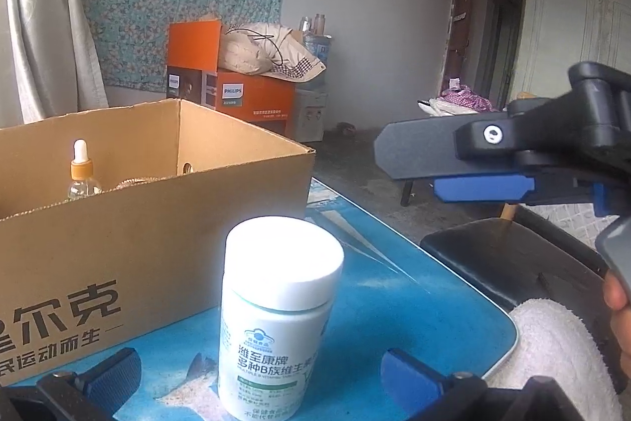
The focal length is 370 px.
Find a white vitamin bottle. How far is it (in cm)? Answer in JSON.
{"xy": [278, 323], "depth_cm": 15.3}
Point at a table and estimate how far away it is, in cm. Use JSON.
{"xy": [432, 304], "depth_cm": 31.7}
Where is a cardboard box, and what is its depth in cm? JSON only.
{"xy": [59, 284], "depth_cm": 18.2}
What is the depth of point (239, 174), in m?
0.225
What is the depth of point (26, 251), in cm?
16.0
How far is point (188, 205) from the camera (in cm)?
21.3
